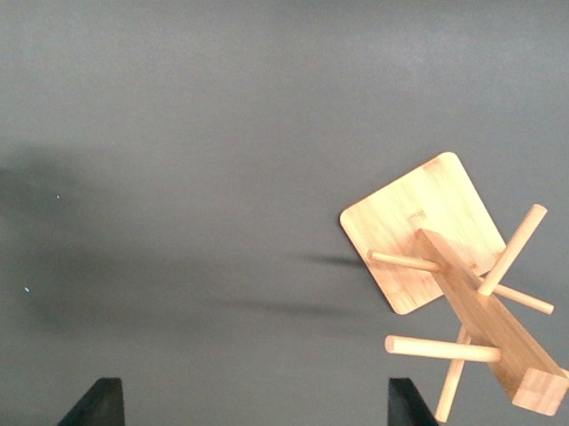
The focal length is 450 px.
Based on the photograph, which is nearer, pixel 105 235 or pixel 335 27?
pixel 335 27

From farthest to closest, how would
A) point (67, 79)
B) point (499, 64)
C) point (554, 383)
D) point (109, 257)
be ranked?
point (109, 257), point (67, 79), point (499, 64), point (554, 383)

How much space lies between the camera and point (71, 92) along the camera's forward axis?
1.903 ft

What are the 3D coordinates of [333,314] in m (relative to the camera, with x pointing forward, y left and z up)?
(0.607, -0.066, -0.138)

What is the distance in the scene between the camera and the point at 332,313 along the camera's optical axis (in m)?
0.607

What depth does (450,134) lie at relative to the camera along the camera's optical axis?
0.553 metres

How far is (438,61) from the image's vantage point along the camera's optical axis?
539mm

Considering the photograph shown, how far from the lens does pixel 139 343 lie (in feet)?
2.096

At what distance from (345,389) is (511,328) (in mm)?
377

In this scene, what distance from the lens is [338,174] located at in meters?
0.572

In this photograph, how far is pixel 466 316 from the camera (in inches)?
13.61

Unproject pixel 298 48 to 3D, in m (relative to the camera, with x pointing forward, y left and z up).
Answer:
(0.549, -0.016, 0.196)

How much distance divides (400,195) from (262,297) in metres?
0.225

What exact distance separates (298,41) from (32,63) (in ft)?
1.119

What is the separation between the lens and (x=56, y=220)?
2.014 feet

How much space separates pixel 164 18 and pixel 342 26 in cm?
21.6

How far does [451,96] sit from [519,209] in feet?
0.537

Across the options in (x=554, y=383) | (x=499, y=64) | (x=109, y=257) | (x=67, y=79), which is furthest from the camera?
(x=109, y=257)

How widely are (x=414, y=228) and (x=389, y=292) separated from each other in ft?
0.298

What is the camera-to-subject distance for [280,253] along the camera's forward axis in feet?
1.959

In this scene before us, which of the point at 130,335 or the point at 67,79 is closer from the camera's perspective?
the point at 67,79

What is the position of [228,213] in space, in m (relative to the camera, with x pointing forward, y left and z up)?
(0.593, 0.074, 0.000)

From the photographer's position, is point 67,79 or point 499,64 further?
point 67,79
